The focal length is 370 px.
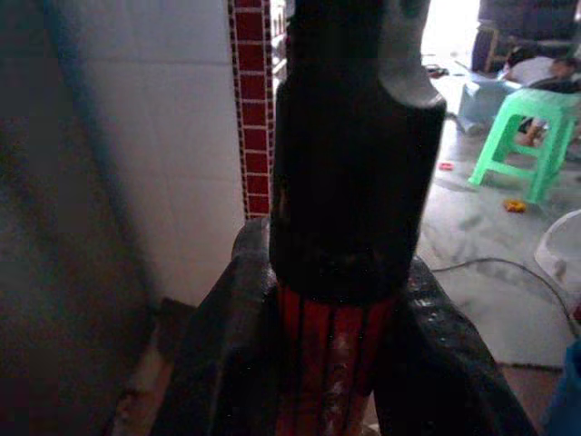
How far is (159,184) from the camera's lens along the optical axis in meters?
0.815

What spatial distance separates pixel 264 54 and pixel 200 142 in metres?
0.218

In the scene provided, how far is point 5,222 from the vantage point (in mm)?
514

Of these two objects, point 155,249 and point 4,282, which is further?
point 155,249

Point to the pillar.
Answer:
[251,108]

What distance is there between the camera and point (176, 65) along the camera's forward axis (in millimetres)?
659

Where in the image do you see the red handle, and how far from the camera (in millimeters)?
[330, 364], 65 millimeters

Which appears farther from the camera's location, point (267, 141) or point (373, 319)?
point (267, 141)

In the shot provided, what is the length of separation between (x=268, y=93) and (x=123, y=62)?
0.272 m

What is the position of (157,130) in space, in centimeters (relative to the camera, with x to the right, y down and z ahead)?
(-27.5, -17.5, 74.1)

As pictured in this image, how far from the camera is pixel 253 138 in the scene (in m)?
0.705

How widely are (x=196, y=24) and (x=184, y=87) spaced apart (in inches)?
4.39

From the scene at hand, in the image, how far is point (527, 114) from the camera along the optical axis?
147.7 cm

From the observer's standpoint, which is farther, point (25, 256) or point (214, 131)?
point (214, 131)

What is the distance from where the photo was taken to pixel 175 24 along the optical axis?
2.032ft

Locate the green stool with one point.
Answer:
(526,133)

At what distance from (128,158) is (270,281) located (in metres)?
0.816

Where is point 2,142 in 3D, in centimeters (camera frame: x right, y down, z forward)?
(-39.8, -10.2, 50.1)

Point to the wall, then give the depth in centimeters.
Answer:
[163, 136], 74.7 centimeters

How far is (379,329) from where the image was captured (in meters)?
0.063

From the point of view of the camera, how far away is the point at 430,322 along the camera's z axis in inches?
2.39
